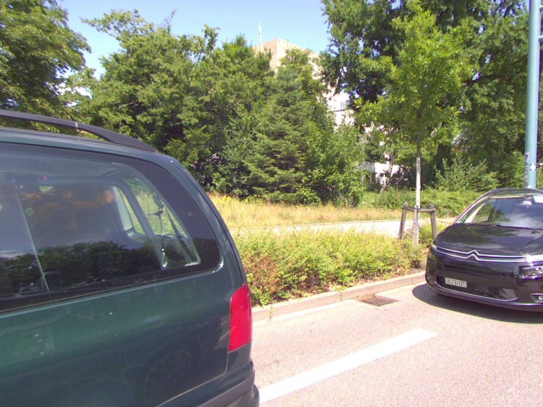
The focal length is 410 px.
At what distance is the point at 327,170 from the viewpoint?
62.3ft

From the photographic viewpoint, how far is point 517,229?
17.2ft

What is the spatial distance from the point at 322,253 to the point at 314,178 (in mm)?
13143

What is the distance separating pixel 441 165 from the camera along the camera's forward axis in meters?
26.3

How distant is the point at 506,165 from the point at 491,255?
89.4ft

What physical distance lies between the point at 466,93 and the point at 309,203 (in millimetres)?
11703

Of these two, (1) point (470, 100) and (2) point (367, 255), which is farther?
(1) point (470, 100)

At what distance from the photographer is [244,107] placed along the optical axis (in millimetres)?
24589

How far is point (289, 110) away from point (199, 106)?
223 inches

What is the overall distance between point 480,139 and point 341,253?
36215 mm

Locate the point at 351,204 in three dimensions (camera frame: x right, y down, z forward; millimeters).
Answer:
(3917, 39, 19975)

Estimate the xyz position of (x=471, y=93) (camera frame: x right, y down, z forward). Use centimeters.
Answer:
(1153, -607, 2327)

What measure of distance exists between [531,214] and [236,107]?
65.0 ft

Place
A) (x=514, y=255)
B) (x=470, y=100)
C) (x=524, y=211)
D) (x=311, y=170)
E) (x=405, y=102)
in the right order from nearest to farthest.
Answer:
(x=514, y=255)
(x=524, y=211)
(x=405, y=102)
(x=311, y=170)
(x=470, y=100)

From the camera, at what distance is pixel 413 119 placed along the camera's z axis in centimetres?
935

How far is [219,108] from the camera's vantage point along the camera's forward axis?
2448cm

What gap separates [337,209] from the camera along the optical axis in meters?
17.5

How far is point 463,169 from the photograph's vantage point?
24.1 m

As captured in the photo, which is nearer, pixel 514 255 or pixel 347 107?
pixel 514 255

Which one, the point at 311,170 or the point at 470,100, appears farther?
the point at 470,100

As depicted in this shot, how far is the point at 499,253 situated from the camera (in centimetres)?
500

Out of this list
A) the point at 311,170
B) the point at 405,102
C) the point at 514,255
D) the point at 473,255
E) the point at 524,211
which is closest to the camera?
the point at 514,255

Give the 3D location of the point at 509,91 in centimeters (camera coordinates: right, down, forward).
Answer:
(1380, -624, 2346)
